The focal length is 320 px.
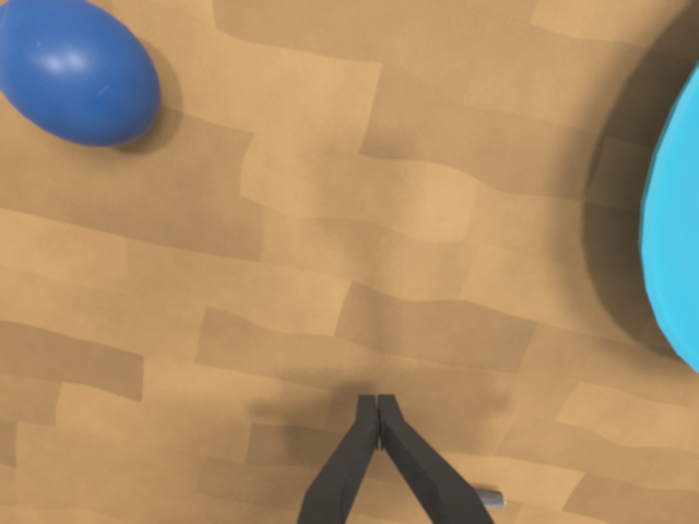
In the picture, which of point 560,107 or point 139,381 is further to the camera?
point 139,381

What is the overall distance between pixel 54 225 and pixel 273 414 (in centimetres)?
13.4

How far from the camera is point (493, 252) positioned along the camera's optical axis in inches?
5.72

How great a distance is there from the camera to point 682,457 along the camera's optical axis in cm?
18.3

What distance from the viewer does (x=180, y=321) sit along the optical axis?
0.500 feet

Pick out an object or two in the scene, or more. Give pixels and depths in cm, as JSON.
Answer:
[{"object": "ball", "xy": [76, 72], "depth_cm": 8.7}]

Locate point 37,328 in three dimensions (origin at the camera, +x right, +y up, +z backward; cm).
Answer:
(-14.9, -3.2, -15.2)

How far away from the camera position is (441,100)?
127mm

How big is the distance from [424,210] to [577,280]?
0.268ft

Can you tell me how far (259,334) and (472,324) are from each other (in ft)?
0.34

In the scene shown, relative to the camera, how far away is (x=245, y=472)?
0.18 metres

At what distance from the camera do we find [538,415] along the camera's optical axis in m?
0.17

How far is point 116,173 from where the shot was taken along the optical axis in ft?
0.43

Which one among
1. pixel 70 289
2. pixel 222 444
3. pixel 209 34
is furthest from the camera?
pixel 222 444

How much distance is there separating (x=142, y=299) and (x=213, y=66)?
106mm

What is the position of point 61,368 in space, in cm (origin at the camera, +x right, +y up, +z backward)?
(-14.3, -5.3, -15.8)

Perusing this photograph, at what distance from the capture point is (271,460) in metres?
0.18
